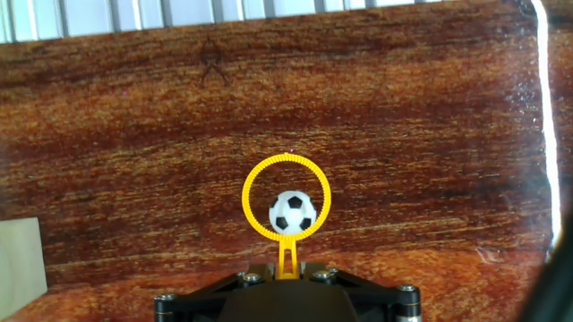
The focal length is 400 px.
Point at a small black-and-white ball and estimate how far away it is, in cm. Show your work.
Pixel: (293, 212)
Endpoints: (270, 222), (310, 202)
Size in the image = √((310 − 270)² + (222 − 202)²) = 45 px
True size ≈ 3.3 cm
Distance from the camera = focal length × true size / size in the image = 400 × 3.3 / 45 = 29.3 cm
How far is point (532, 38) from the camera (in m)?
0.325
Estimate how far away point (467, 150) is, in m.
0.326
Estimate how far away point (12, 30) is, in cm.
30.6
